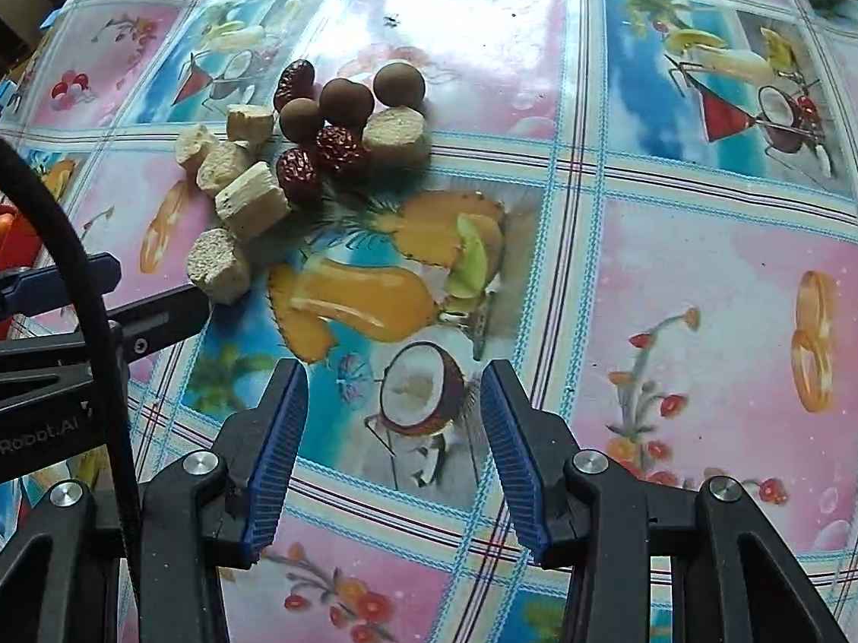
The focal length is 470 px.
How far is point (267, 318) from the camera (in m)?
0.188
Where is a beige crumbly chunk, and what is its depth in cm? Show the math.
Pixel: (250, 204)
Endpoints: (235, 180), (269, 226)
Span in the image = sqrt((269 - 235)^2 + (226 - 180)^2) = 57 px
True span ≈ 2.4 cm
Distance = focal length * true span / span in the image = 470 * 2.4 / 57 = 19.8 cm
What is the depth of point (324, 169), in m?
0.198
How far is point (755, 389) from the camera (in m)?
0.121
